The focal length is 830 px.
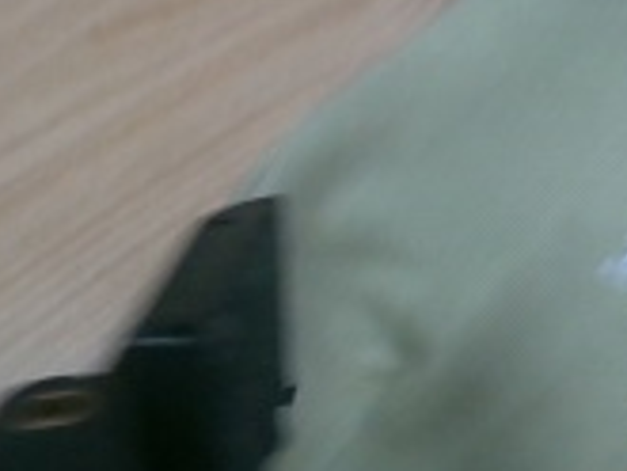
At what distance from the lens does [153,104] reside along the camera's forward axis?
16.8 cm

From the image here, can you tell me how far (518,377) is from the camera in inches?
5.33

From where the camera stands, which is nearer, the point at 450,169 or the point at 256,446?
the point at 256,446

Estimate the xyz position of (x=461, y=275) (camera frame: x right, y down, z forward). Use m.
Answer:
(0.026, 0.007, 0.142)

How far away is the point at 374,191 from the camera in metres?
0.154

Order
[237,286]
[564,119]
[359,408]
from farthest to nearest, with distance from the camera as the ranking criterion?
[564,119], [359,408], [237,286]

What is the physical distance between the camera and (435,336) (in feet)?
0.454

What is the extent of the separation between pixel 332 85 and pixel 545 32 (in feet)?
0.152

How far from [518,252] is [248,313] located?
7.2cm

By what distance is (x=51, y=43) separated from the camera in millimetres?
177

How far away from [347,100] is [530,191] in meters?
0.041

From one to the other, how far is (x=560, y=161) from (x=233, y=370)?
96 millimetres

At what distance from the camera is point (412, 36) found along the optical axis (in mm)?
173

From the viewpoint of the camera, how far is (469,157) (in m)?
0.155

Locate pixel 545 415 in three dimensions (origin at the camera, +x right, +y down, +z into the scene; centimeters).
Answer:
(3.8, 3.0, 13.3)

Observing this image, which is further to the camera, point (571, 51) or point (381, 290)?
point (571, 51)

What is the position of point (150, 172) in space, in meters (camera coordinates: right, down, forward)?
(-0.030, -0.012, 0.160)

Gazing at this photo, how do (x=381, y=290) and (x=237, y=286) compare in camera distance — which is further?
(x=381, y=290)

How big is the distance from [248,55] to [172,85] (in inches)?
0.66

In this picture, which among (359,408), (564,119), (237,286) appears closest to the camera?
(237,286)

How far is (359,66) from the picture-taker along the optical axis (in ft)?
0.557

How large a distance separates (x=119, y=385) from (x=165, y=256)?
0.077 m

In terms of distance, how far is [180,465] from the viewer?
7.6 cm
